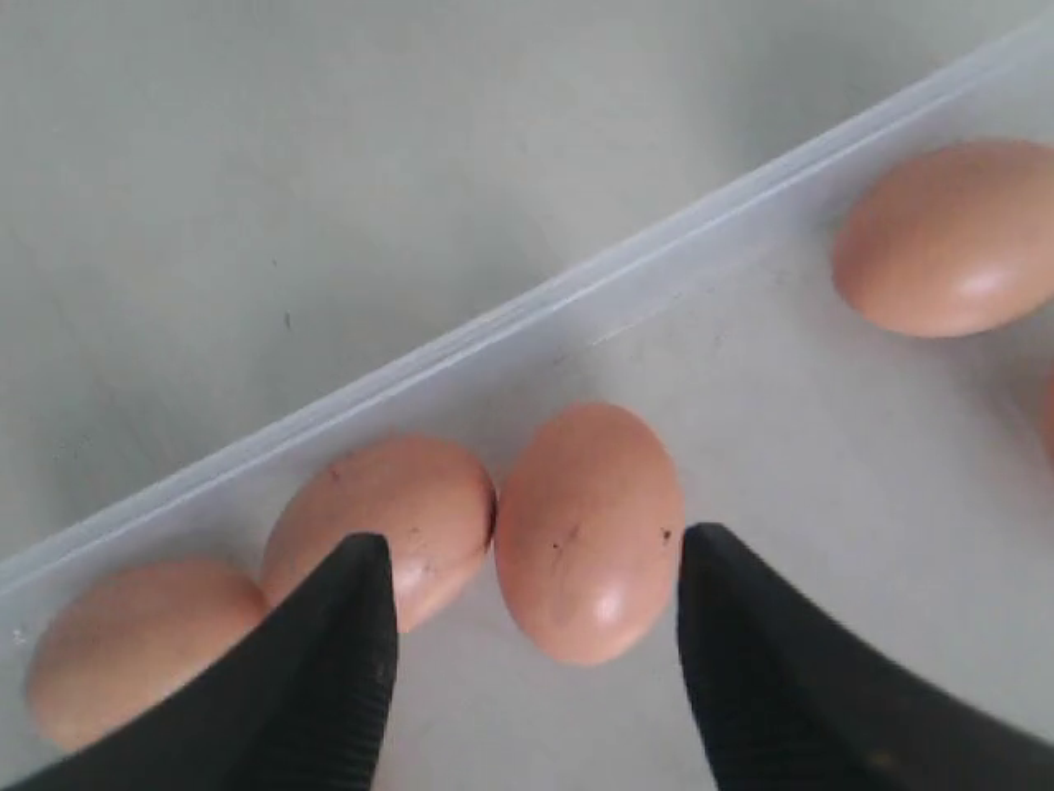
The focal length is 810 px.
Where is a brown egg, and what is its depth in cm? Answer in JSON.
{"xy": [590, 510], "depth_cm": 16.9}
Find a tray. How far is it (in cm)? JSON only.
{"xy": [873, 460], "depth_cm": 21.0}
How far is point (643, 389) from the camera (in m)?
0.219
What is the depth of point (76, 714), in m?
0.173
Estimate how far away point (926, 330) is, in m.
0.180
